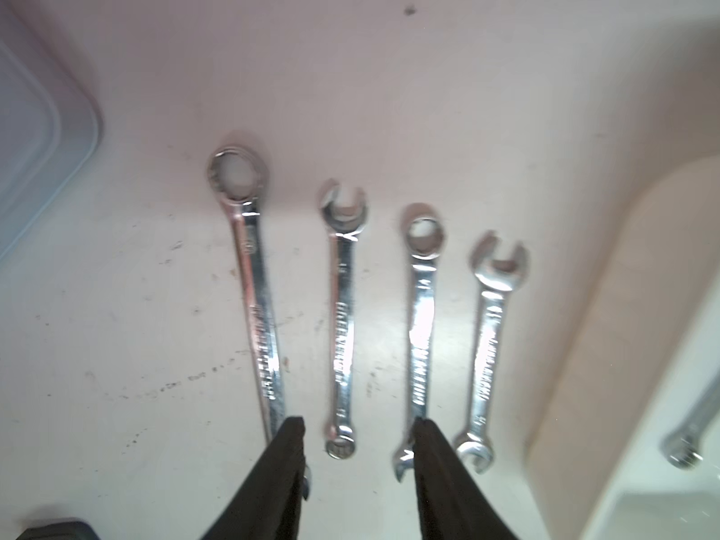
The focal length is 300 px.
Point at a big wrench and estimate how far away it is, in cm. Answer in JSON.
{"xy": [424, 254], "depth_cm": 17.4}
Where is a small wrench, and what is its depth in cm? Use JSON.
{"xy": [499, 274], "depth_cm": 17.6}
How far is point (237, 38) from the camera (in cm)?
15.0
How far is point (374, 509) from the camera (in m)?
0.223
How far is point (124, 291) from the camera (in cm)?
18.5
